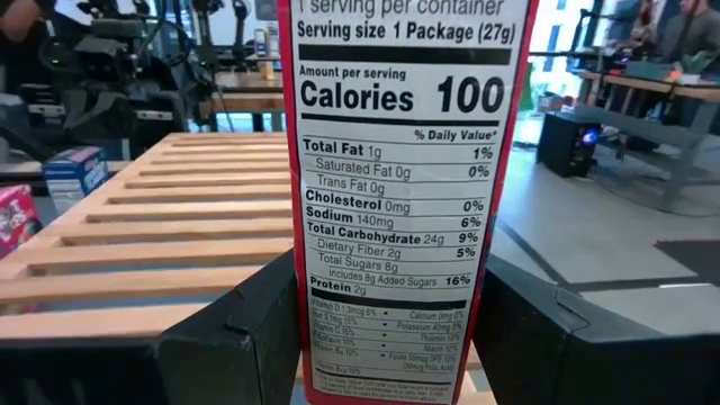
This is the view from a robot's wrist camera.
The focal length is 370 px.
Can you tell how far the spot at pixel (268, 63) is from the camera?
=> Approximately 2.18 metres
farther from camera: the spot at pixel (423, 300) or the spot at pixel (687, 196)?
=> The spot at pixel (687, 196)
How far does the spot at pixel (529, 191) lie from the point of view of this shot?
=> Approximately 2.99 metres
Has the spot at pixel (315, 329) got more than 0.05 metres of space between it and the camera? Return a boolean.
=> True
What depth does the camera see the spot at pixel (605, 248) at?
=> Approximately 2.23 metres
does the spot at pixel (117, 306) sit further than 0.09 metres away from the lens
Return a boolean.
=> True
